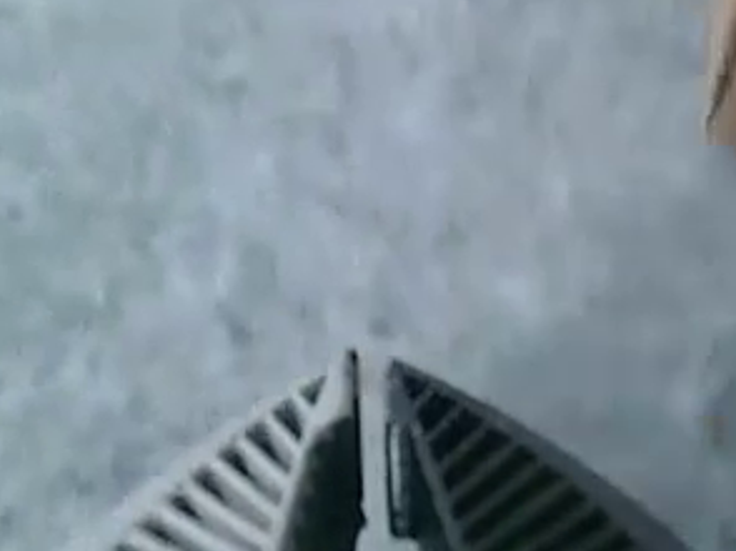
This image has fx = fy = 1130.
**Question:** How far are the point at x=246, y=296 and the point at x=501, y=156 from each other? Answer in cm. Round it.
**Answer:** 5 centimetres.

**Question:** Depth estimate for the point at x=354, y=174, please. Answer in cm. Round it.
**Answer:** 20 centimetres.

**Question:** what is distance of the point at x=329, y=224 to the camera
Answer in cm. Round it.
**Answer:** 19 centimetres.

**Question:** The point at x=279, y=13 is how far from the point at x=329, y=224? Answer in cm. Round it.
**Answer:** 5 centimetres.

